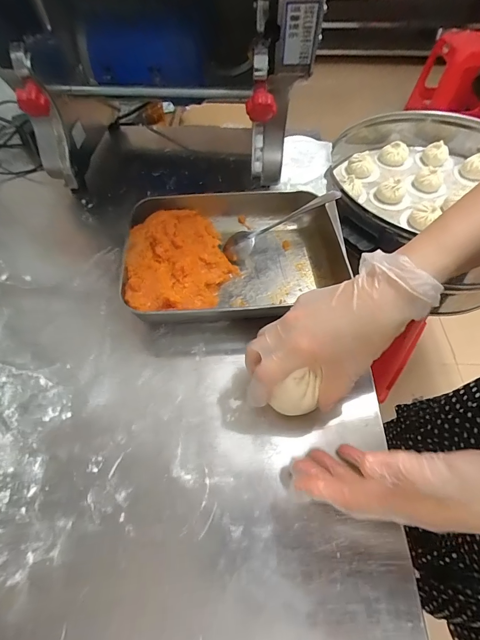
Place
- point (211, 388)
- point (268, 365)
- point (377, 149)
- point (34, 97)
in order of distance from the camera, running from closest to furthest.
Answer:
1. point (268, 365)
2. point (211, 388)
3. point (34, 97)
4. point (377, 149)

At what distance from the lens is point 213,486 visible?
0.960 feet

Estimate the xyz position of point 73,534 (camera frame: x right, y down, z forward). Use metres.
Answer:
(-0.132, 0.170, 0.272)

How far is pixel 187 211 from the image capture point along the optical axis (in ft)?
1.525

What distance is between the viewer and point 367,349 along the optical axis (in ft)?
0.852

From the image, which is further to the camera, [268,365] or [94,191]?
[94,191]

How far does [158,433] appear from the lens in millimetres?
321

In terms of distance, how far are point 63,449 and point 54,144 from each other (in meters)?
0.403

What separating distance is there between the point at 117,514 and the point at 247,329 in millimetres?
225

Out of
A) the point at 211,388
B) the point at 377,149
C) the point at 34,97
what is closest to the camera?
the point at 211,388

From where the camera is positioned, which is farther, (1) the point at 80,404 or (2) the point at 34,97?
(2) the point at 34,97

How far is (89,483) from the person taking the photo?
0.969 feet

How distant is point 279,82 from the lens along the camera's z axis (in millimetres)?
390

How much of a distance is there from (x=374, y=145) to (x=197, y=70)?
1.992 ft

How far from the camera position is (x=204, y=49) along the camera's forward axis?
49.5 cm

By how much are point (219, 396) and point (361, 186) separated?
743mm

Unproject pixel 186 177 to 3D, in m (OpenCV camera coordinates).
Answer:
(-0.088, -0.234, 0.562)

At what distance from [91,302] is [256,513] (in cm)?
29.2

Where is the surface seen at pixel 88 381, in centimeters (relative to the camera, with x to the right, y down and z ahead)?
(-15.4, 6.3, 34.9)

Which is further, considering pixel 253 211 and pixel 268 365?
pixel 253 211

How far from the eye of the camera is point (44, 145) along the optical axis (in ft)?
1.558

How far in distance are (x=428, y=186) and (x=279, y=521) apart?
0.873m

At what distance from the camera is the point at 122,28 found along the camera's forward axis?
433 millimetres
